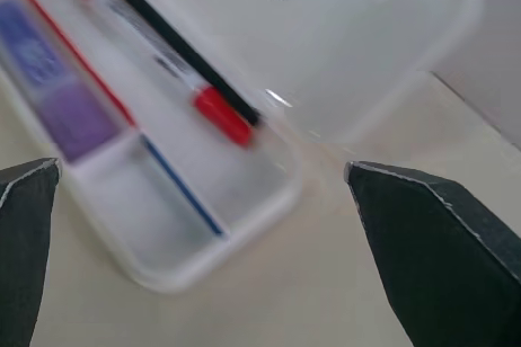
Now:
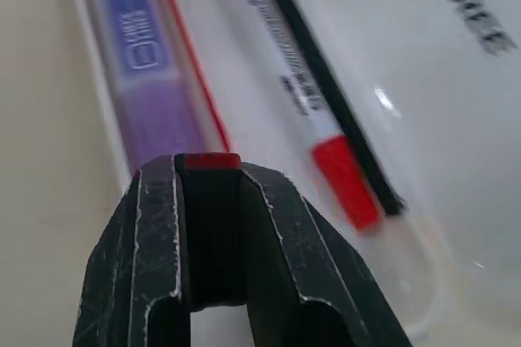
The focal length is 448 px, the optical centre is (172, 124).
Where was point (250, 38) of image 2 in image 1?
[123, 38]
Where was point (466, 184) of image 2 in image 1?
[292, 84]
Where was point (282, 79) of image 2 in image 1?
[154, 57]
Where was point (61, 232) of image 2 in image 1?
hidden
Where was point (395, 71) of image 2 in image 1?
[227, 28]
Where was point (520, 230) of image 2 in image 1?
[329, 100]
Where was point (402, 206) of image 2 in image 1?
[260, 116]
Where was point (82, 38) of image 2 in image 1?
out of view
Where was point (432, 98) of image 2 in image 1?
[254, 37]
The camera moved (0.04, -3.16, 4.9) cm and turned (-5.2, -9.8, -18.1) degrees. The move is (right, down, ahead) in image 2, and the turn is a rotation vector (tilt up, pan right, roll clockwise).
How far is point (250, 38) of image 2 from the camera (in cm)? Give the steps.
In image 1: (123, 38)
Lens distortion: small
Corrected for the turn = (123, 38) rotated by (5.2, 9.8, 18.1) degrees = (235, -4)
Shift in y = -4 − 38 = -42 px
Pixels from centre = -4 − 124 = -128 px
Depth = (focal length × move down − pixels from centre × move ahead) / shift = (448 × (-3.16) − (-128) × 4.9) / (-42) = (-1415.68 − (-627.2)) / (-42) = -788.48 / (-42) = 18.8 cm
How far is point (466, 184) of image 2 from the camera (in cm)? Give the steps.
In image 1: (292, 84)
Lens distortion: small
Corrected for the turn = (292, 84) rotated by (5.2, 9.8, 18.1) degrees = (393, 94)
Shift in y = 94 − 184 = -90 px
Pixels from centre = 94 − 124 = -30 px
Depth = (focal length × move down − pixels from centre × move ahead) / shift = (448 × (-3.16) − (-30) × 4.9) / (-90) = (-1415.68 − (-147)) / (-90) = -1268.68 / (-90) = 14.1 cm
